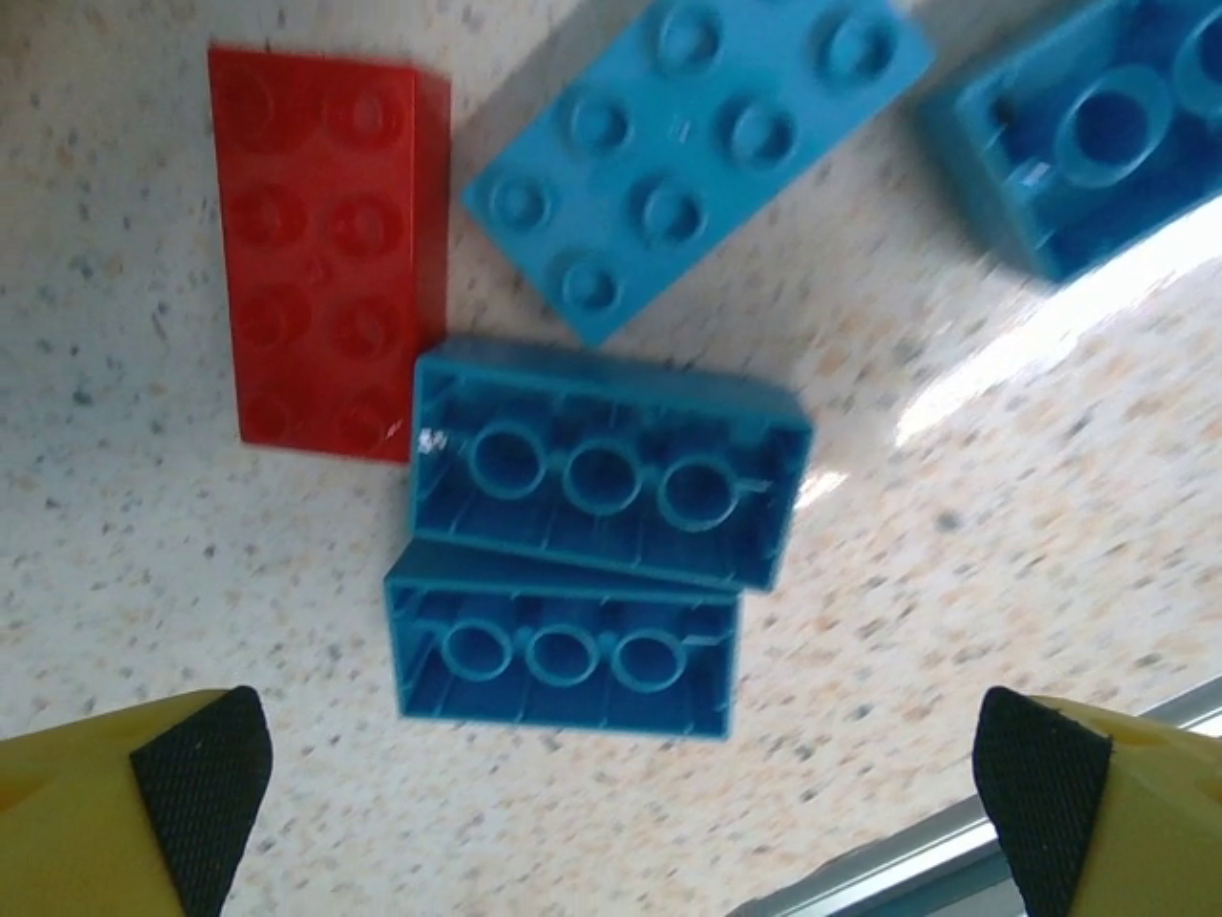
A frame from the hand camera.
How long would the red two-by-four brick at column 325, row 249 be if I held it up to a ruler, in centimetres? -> 6.2 centimetres.
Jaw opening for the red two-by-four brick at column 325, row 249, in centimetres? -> 3.5 centimetres.
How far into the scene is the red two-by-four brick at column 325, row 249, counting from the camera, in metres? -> 0.117 metres.
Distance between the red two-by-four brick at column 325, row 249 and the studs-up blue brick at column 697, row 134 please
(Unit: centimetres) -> 6.0 centimetres.
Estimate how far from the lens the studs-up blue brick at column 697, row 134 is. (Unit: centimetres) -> 10.6 centimetres.
